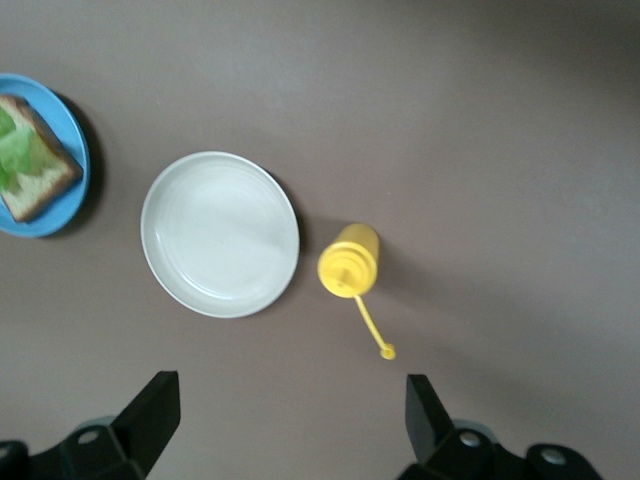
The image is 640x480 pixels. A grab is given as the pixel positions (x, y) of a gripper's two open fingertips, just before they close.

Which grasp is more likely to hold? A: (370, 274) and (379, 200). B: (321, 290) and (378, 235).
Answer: B

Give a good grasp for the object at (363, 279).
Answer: [[313, 247], [386, 281]]

